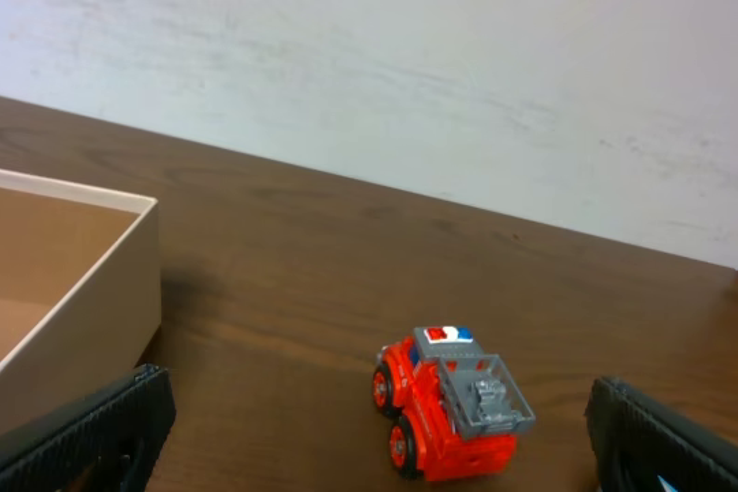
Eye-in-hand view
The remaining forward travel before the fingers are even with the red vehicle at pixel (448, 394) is 10.8 cm.
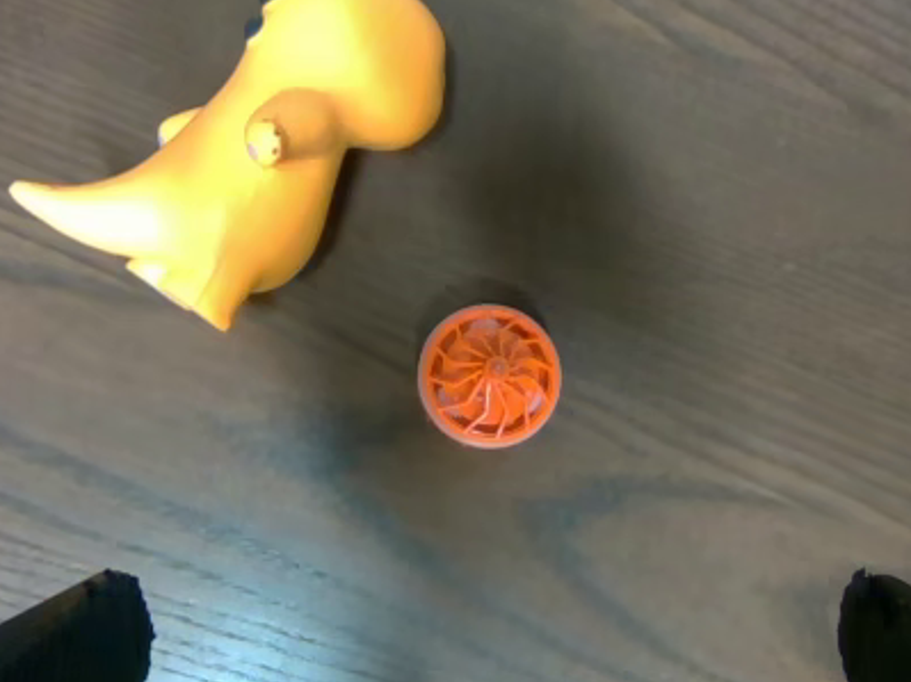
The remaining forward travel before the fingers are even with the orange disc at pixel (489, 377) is 15.8 cm.
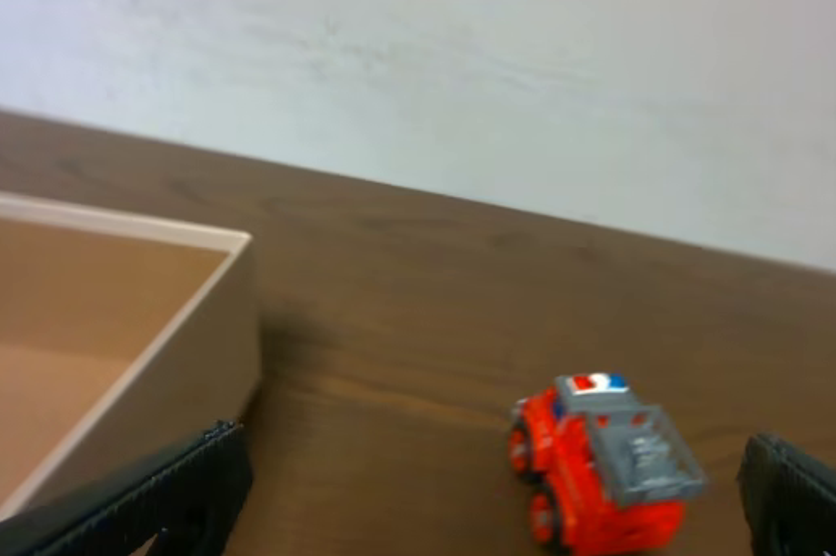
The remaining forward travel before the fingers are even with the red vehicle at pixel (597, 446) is 11.0 cm.
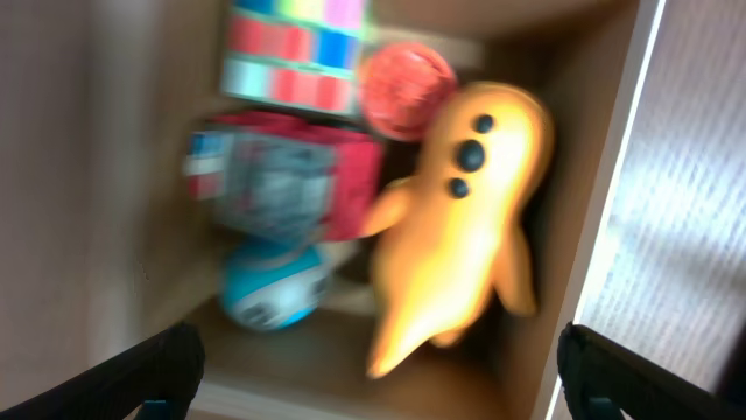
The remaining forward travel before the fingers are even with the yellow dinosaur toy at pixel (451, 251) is 7.9 cm.
